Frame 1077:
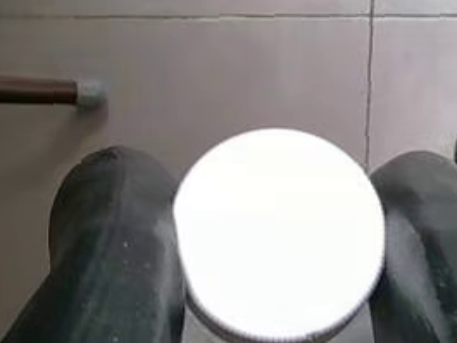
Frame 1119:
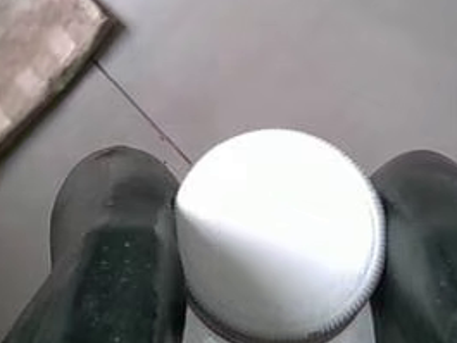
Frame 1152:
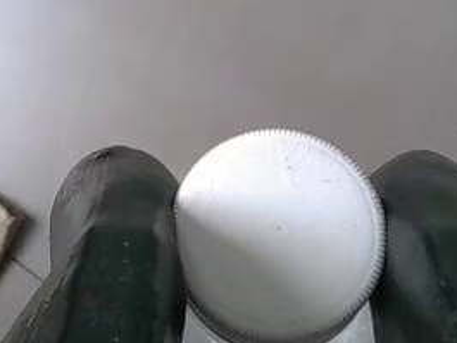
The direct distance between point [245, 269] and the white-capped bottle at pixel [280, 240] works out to 0.5 cm.
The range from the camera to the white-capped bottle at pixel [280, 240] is 8.1 cm.
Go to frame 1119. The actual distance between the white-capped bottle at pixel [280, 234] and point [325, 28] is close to 57.5 cm.
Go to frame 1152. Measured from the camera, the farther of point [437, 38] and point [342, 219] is point [437, 38].
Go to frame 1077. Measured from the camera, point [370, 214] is 8.7 cm away.
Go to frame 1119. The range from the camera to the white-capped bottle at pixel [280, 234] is 8.3 cm.
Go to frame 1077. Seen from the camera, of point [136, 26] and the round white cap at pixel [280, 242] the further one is point [136, 26].
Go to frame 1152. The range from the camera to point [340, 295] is 8.0 cm.
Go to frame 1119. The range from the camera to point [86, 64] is 68.2 cm.
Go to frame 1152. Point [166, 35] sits 67.6 cm from the camera.
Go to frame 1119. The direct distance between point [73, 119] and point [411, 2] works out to 33.8 cm.
